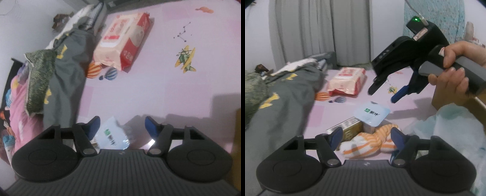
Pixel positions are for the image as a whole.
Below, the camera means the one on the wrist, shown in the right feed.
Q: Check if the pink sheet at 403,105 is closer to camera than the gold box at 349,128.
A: no
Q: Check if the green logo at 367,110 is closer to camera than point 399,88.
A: yes
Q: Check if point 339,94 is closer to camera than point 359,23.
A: yes
